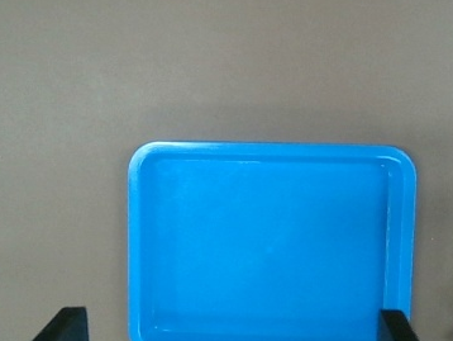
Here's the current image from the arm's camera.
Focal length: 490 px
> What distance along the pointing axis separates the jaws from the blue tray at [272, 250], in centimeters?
Around 43.4cm to go.
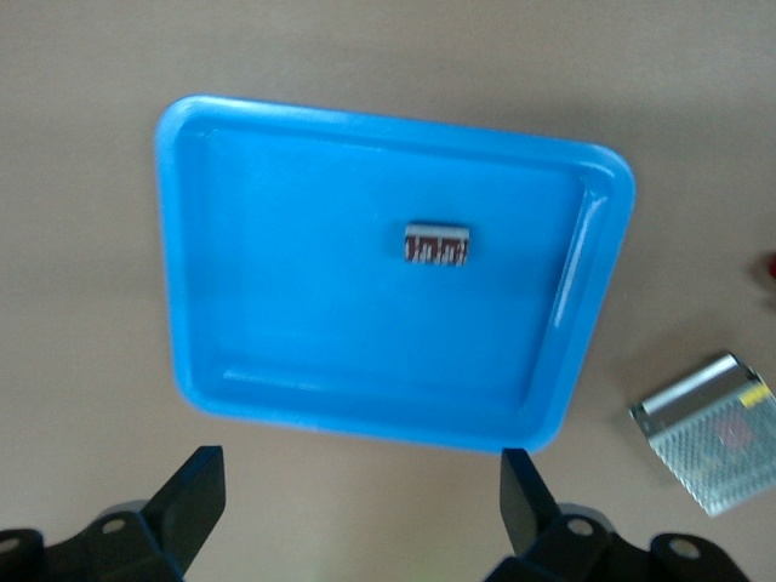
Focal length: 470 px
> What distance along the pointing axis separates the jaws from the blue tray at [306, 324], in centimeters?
Around 24.5cm to go.
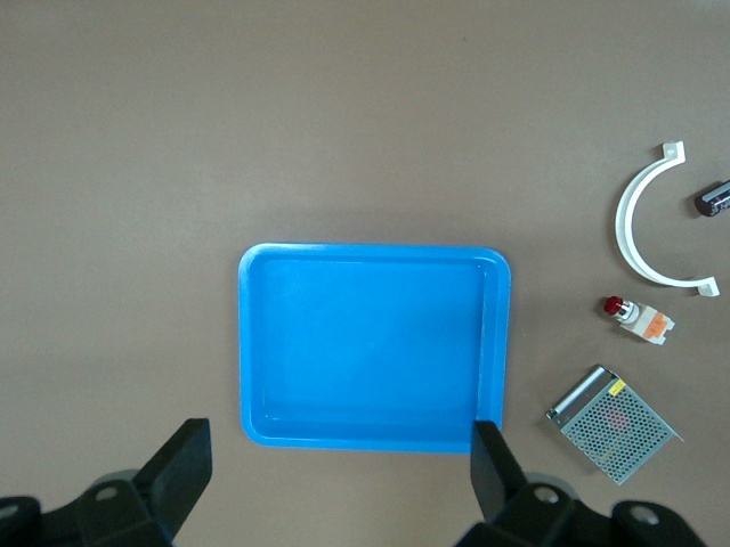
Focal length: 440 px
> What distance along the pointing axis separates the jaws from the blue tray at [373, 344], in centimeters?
Around 41.5cm to go.
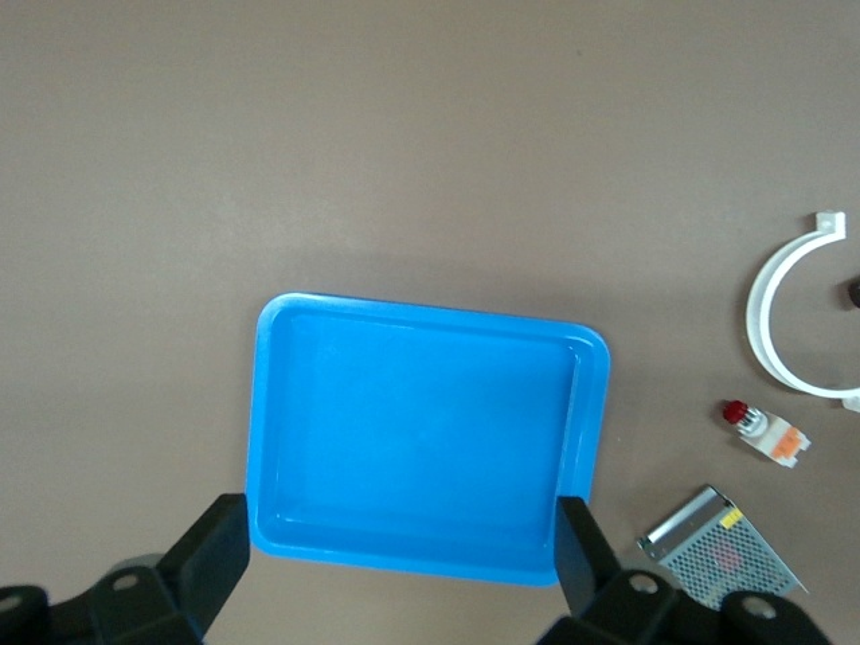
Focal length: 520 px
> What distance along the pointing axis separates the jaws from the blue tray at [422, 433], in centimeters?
Around 36.0cm to go.
